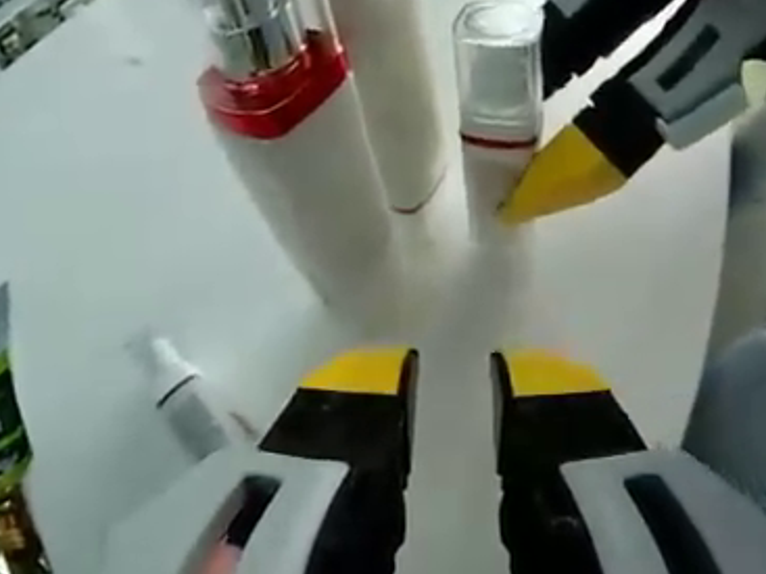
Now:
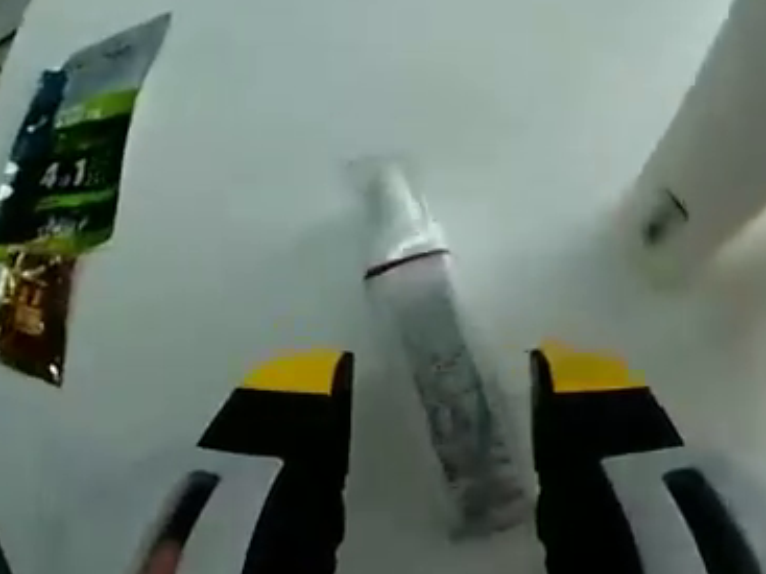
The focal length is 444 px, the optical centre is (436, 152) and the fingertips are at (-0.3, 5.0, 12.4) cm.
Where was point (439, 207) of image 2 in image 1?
[198, 347]
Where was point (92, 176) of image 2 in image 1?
[6, 421]
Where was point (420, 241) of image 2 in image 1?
[179, 375]
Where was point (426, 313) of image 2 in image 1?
[190, 417]
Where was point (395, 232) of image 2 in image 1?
[166, 376]
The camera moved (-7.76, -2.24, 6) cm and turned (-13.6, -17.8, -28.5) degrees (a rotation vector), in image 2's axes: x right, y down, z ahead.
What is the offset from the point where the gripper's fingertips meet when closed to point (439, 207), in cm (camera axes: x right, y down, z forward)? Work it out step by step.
In image 1: (198, 347)
Lens distortion: too large to triangulate
Depth by eye ≈ 16.4 cm
Right of the camera = (x − centre x) × depth ÷ focal length = (439 − 436) × 16.4 ÷ 444 = 0.1 cm
Down from the camera = (y − centre y) × depth ÷ focal length = (207 − 152) × 16.4 ÷ 444 = 2.0 cm
Offset = (right, down, depth) − fingertips = (0.1, 2.0, 16.4) − (-0.3, 5.0, 12.4) = (0.4, -3.0, 4.0) cm
Between the fingers? no
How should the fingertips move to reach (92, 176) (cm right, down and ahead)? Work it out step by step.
In image 1: (6, 421)
Lens distortion: too large to triangulate
Depth by eye ≈ 17.2 cm
Right of the camera ≈ -17.1 cm
Down from the camera ≈ 1.2 cm
Offset = (right, down, depth) − fingertips = (-17.1, 1.2, 17.2) − (-0.3, 5.0, 12.4) = (-16.8, -3.8, 4.8) cm
Between the fingers? no
